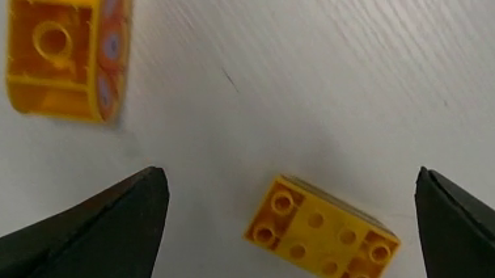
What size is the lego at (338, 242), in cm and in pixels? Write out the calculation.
Real size ≈ 6.1 cm
Edge pixels: (262, 204), (385, 266)
Apparent size = √((385 − 262)² + (266 − 204)²) = 138 px
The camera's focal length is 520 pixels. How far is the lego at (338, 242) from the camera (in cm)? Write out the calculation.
Depth = focal length × real size / apparent size = 520 × 6.1 / 138 = 23.0 cm
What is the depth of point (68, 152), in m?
0.233
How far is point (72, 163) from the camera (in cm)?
23.4
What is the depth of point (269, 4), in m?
0.224
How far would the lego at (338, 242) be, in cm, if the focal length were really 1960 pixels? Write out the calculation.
Depth = focal length × real size / apparent size = 1960 × 6.1 / 138 = 86.6 cm
